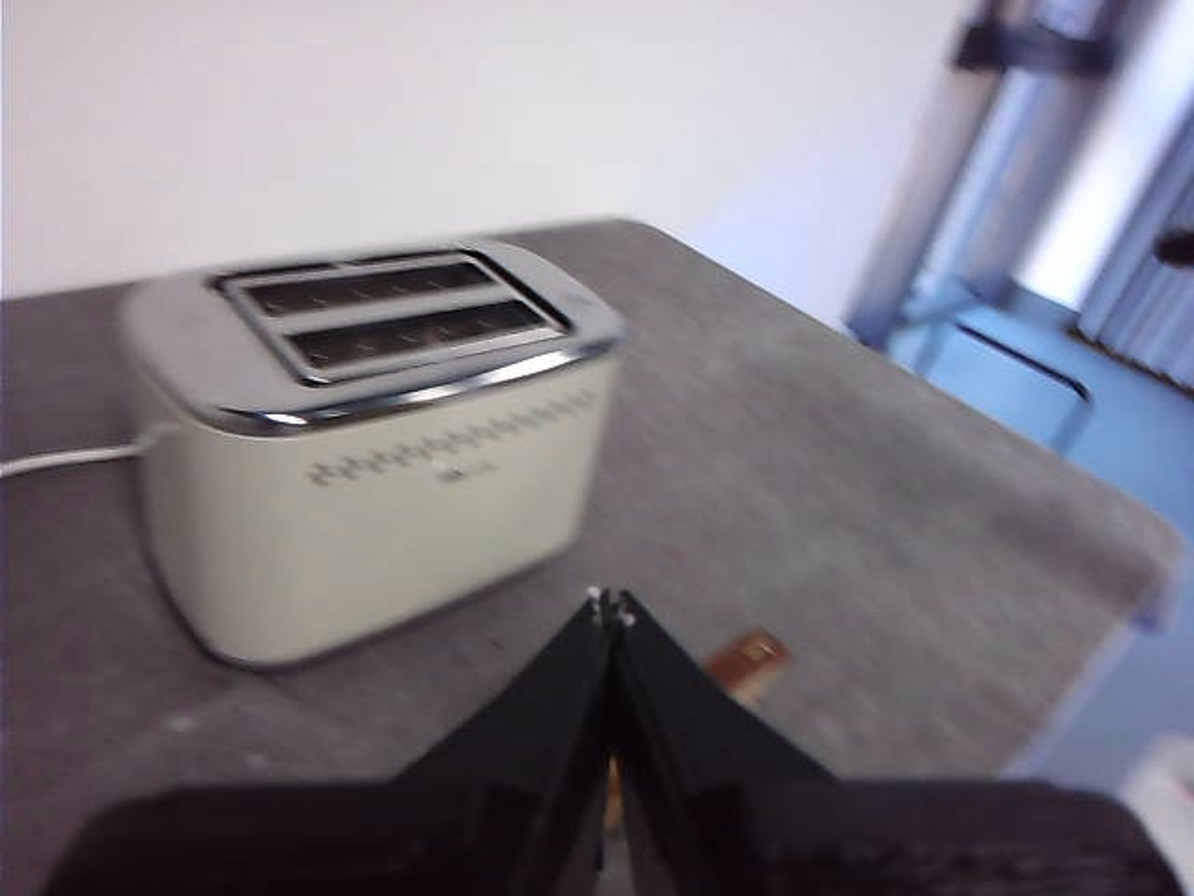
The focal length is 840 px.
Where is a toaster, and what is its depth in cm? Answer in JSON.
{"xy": [370, 430], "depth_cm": 38.9}
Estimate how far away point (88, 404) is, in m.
0.62
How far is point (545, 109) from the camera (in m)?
1.00
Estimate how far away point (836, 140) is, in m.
1.50
